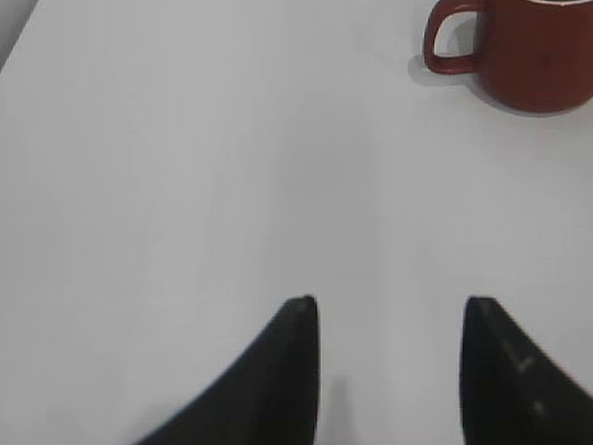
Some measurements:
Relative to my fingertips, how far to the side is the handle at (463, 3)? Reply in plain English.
About 4.9 cm right.
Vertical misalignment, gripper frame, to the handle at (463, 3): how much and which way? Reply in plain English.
3.4 cm up.
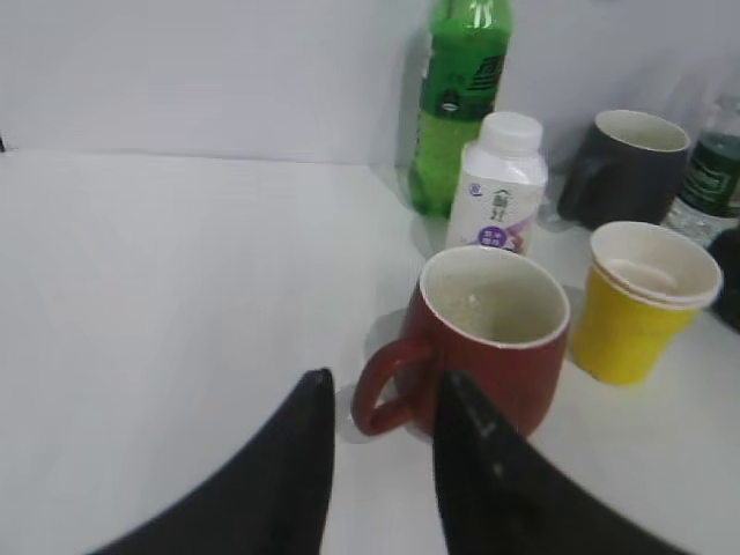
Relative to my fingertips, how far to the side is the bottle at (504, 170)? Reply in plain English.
About 8.5 cm right.
